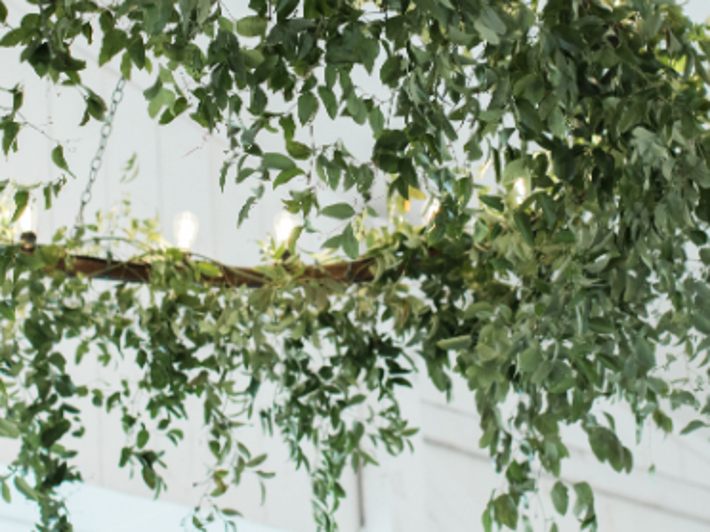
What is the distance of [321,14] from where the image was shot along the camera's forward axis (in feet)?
5.54

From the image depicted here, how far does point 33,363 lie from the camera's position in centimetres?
249

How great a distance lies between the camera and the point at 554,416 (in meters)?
2.07

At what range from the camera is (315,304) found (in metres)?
2.56

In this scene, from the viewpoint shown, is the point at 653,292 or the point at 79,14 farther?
the point at 653,292

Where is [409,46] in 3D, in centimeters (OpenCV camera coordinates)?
(6, -23, 167)

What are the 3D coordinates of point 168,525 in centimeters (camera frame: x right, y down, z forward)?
(-49, 68, 418)

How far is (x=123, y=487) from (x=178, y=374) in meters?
1.49

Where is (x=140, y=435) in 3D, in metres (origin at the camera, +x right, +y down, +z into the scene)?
(-0.35, 0.28, 2.59)

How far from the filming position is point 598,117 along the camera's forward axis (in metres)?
1.84

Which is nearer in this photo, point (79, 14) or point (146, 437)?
point (79, 14)

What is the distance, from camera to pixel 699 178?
1.81m

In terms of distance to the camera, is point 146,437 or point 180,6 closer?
point 180,6

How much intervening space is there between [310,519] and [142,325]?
1914mm

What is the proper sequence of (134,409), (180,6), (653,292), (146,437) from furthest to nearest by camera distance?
1. (134,409)
2. (146,437)
3. (653,292)
4. (180,6)

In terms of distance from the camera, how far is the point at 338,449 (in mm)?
2706

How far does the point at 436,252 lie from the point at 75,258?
22.8 inches

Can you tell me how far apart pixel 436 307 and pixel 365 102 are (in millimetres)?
1020

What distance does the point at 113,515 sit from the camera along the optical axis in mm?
4158

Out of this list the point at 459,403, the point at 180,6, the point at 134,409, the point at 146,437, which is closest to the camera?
the point at 180,6

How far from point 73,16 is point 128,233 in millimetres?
1103

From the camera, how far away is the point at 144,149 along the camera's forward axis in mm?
4589

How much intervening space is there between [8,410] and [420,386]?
2461 mm
